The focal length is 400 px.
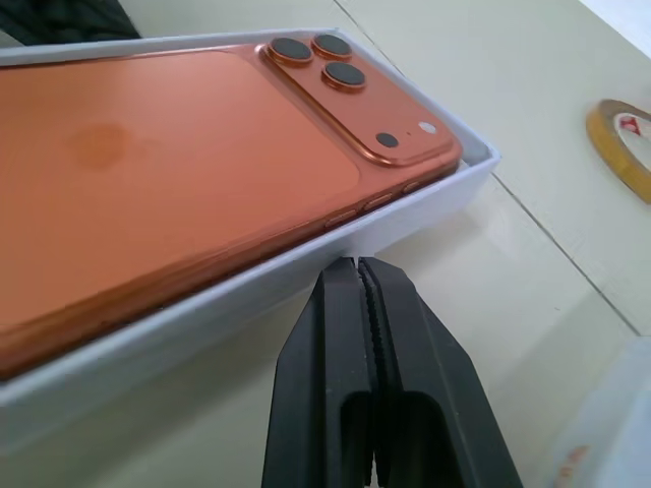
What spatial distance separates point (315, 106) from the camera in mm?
123

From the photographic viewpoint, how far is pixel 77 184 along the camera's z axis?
0.08 meters

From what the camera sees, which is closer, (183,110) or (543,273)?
(183,110)

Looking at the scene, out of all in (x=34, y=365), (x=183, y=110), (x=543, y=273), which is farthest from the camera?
(x=543, y=273)

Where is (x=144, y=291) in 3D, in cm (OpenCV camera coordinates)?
(-3.2, 0.9, 7.2)

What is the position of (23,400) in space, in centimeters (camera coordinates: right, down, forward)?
(-4.6, 2.4, 6.2)

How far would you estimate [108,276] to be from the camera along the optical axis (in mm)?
71

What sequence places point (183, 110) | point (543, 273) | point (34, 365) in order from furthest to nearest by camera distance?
point (543, 273), point (183, 110), point (34, 365)

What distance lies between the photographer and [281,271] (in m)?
0.09

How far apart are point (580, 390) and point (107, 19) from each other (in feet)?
0.72

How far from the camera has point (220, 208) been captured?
0.283 feet

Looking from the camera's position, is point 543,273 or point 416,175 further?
point 543,273

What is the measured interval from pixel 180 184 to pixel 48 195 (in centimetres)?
2.5

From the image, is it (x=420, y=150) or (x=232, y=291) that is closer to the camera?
(x=232, y=291)

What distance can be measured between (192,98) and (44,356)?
76 millimetres

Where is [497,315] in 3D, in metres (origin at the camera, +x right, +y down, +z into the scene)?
(0.065, 0.026, 0.146)

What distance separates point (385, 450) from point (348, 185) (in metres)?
0.06

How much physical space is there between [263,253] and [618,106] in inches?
13.31

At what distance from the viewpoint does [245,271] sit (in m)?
0.08

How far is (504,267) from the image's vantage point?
0.532 feet

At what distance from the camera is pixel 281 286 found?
0.299 ft

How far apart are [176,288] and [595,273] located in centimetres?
18.8

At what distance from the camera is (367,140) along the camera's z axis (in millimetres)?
114
